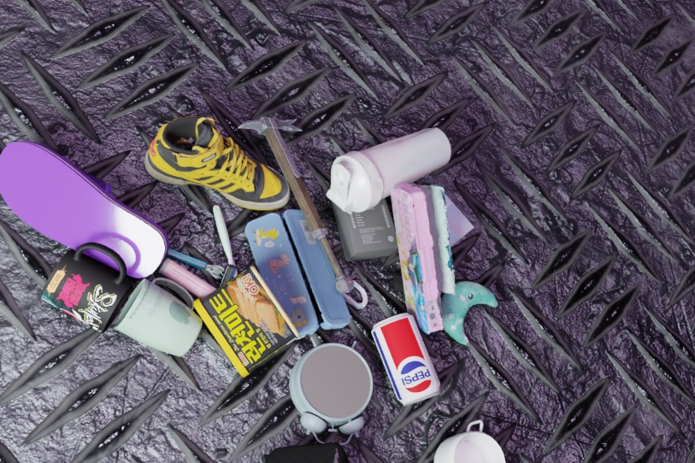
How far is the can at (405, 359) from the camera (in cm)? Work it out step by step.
Edge pixels: (388, 317), (422, 400)
True size parallel to the image plane: about 13.9 cm
Size in the image = sqrt((422 - 388)^2 + (400 - 317)^2) = 90 px
Focal length: about 780 px
Depth = focal length * true size / size in the image = 780 * 13.9 / 90 = 120.5 cm
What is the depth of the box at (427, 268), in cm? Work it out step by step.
Edge pixels: (414, 184), (435, 332)
True size parallel to the image plane: about 23.4 cm
Size in the image = sqrt((435 - 414)^2 + (332 - 184)^2) = 149 px
Depth = focal length * true size / size in the image = 780 * 23.4 / 149 = 122.5 cm
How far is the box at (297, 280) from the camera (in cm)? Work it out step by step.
Edge pixels: (266, 214), (328, 329)
True size parallel to the image plane: about 20.5 cm
Size in the image = sqrt((328 - 266)^2 + (329 - 214)^2) = 131 px
Depth = focal length * true size / size in the image = 780 * 20.5 / 131 = 122.1 cm
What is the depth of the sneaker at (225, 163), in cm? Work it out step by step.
Edge pixels: (149, 144), (289, 189)
True size parallel to the image plane: about 22.7 cm
Size in the image = sqrt((289 - 149)^2 + (189 - 144)^2) = 147 px
Depth = focal length * true size / size in the image = 780 * 22.7 / 147 = 120.4 cm
